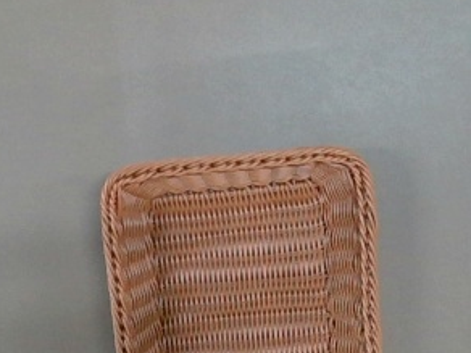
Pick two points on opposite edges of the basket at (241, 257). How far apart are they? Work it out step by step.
Real size ≈ 24.2 cm
Opposite edges: (116, 344), (378, 320)
Size in pixels = √((378 - 116)² + (344 - 320)²) = 263 px
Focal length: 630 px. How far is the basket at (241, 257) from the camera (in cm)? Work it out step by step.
Depth = focal length × real size / size in pixels = 630 × 24.2 / 263 = 58.0 cm
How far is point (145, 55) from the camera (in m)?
0.602
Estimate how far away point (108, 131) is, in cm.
61.4
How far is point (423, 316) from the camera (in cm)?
62.6
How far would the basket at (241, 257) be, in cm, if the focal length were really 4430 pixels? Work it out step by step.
Depth = focal length × real size / size in pixels = 4430 × 24.2 / 263 = 407.6 cm
